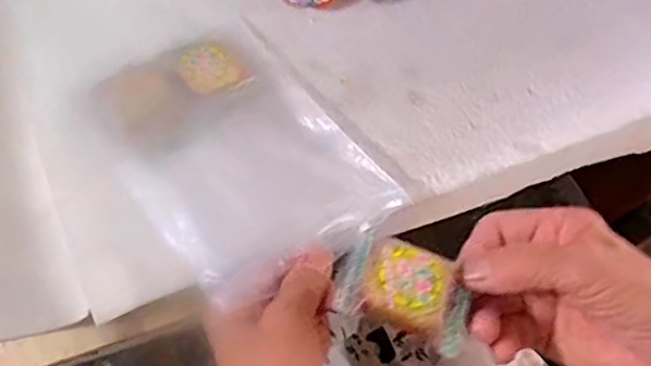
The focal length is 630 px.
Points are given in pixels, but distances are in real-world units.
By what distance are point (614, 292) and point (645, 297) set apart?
12 millimetres

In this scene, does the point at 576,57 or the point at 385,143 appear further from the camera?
the point at 576,57

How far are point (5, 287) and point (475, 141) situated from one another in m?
0.315

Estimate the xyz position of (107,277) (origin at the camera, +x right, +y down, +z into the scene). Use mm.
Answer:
(-127, 55, 351)

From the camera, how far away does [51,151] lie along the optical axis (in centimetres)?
39.0

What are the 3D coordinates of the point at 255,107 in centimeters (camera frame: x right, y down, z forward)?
(-4.6, -4.9, 40.6)

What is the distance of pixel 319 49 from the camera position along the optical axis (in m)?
0.447

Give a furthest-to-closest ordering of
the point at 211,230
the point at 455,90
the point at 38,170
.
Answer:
the point at 455,90 → the point at 38,170 → the point at 211,230

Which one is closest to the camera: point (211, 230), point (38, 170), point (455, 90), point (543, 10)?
point (211, 230)

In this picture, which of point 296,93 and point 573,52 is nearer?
point 296,93

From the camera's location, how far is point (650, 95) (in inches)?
17.91

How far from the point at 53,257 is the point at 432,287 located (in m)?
0.227

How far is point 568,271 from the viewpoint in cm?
29.8

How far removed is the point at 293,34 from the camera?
0.453m

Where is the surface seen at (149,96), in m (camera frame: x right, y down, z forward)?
(-0.112, -0.055, 0.390)

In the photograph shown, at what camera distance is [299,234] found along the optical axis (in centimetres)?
34.4

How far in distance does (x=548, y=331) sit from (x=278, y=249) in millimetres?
146

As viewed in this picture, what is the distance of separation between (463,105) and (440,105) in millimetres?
15

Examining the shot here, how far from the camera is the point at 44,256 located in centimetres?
37.4

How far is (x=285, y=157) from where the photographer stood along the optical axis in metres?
0.381

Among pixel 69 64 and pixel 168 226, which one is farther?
pixel 69 64

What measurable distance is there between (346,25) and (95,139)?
0.644 feet

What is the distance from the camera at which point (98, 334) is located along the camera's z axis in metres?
0.379
